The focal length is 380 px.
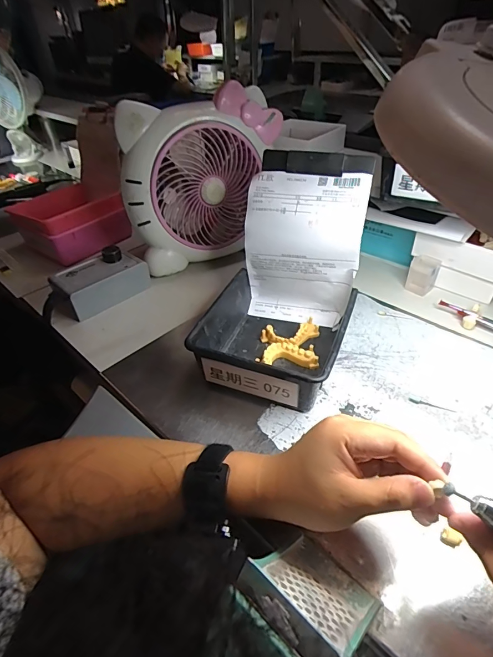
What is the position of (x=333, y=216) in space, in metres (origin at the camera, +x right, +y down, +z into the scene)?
(0.105, -0.136, 0.458)

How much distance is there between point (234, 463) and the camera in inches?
12.00

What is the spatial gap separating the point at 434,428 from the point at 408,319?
0.192 meters

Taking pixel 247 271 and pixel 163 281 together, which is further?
pixel 163 281

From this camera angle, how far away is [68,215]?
676 millimetres

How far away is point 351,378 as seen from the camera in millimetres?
454

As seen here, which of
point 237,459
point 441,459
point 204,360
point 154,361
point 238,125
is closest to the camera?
point 237,459

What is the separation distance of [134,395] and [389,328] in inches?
13.93

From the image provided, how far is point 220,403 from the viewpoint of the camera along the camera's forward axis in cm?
43.4

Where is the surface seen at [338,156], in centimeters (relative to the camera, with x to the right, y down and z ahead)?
(11.0, -20.5, 45.3)

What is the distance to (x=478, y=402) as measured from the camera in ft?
1.369

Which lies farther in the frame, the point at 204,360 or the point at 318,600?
the point at 204,360

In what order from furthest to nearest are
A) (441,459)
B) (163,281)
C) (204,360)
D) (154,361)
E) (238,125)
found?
(163,281) > (238,125) > (154,361) > (204,360) > (441,459)

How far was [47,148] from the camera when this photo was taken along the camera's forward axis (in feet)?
4.823

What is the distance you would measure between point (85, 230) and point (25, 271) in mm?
139

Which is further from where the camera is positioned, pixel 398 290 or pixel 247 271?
pixel 398 290

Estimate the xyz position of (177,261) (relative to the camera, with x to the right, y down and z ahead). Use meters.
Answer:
(-0.120, -0.115, 0.653)

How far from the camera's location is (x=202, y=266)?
684mm

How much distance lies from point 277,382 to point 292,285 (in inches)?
7.01

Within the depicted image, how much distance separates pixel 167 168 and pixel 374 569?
0.570 metres

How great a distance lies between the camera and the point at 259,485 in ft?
0.936

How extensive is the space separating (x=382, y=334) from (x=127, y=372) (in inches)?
13.66

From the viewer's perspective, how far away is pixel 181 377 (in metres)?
0.472
